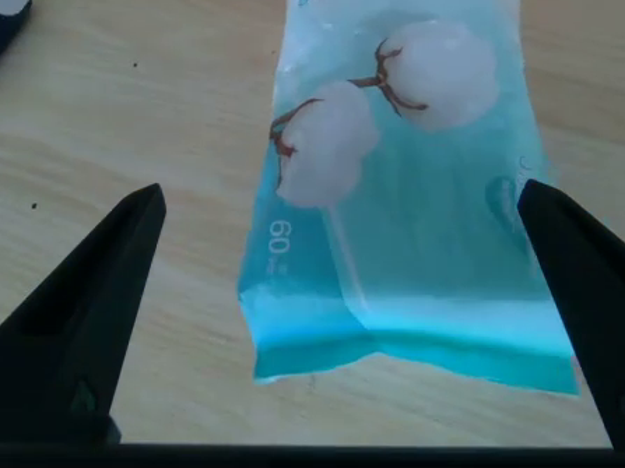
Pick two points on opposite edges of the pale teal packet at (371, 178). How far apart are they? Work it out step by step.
Real size ≈ 9.3 cm
Edge pixels: (263, 178), (546, 178)
Size in pixels = 546 − 263 = 283 px
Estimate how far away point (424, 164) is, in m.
0.147
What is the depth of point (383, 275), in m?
0.137
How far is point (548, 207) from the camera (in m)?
0.108
